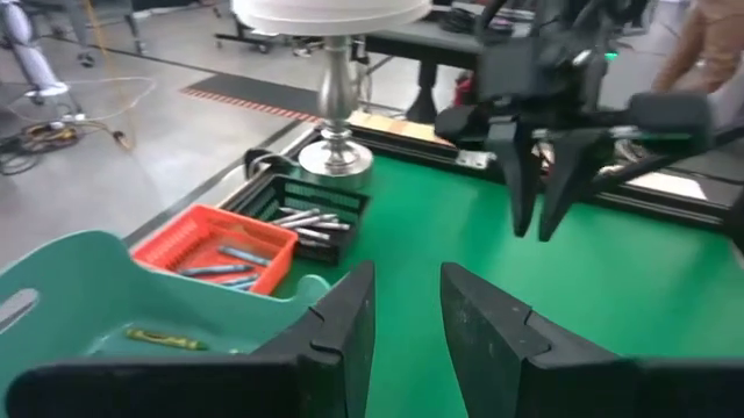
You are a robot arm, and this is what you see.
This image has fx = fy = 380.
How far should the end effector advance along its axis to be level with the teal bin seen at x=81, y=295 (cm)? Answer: Approx. 21.1cm
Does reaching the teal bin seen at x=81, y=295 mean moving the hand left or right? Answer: Left
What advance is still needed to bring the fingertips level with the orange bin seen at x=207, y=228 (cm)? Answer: Approx. 36.0cm
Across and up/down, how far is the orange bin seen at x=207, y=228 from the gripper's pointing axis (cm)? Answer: 23.3cm to the left, 13.3cm down
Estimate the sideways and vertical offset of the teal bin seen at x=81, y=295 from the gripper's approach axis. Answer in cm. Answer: 29.2cm to the left, 14.1cm down
